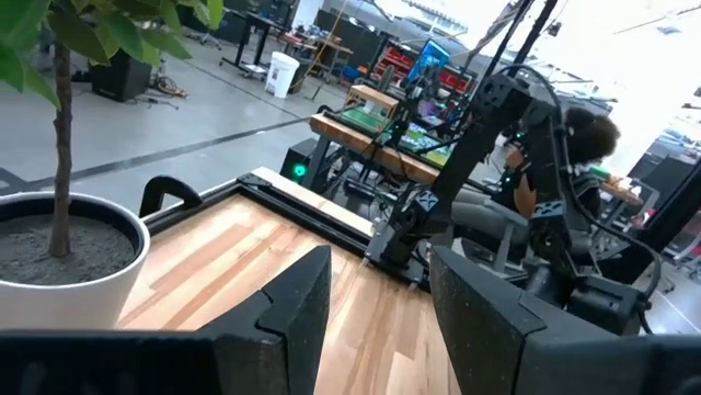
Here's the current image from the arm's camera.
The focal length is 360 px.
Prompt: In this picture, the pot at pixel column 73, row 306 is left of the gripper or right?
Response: left

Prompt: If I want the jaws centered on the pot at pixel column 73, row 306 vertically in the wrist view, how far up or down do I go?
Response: 11.3 cm down

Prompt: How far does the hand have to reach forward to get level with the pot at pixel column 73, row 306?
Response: ~12.7 cm

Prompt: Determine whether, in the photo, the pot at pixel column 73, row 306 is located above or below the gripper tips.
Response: below

